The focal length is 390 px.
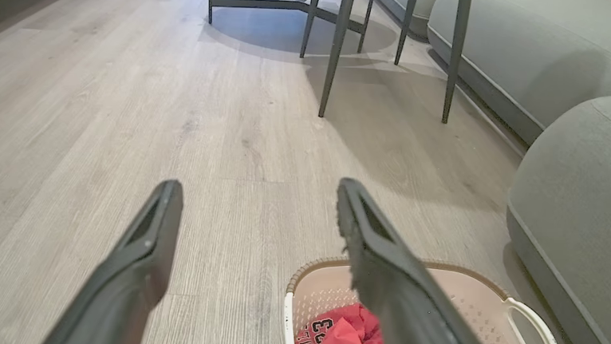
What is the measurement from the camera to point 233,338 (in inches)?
23.51

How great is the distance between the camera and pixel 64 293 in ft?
2.02

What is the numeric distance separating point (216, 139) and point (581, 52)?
2.978 ft

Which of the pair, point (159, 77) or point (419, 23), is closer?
point (159, 77)

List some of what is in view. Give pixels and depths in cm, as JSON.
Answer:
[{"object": "basket", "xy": [480, 298], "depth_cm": 56.3}]

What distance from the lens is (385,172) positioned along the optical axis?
0.98 meters

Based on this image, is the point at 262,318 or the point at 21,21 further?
the point at 21,21

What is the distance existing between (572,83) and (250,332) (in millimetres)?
909

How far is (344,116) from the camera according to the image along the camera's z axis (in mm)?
1183

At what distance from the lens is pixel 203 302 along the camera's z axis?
639 millimetres

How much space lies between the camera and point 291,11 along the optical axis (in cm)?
202.1

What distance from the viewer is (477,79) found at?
4.340 ft

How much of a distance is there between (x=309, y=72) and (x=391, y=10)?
98.7 cm

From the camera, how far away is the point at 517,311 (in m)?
0.52

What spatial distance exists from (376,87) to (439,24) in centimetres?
51.1

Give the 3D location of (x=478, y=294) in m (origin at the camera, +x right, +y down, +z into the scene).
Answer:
(0.235, 0.165, 0.564)

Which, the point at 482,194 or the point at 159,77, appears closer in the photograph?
the point at 482,194

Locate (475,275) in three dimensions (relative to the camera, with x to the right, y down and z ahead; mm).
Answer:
(232, 141, 566)
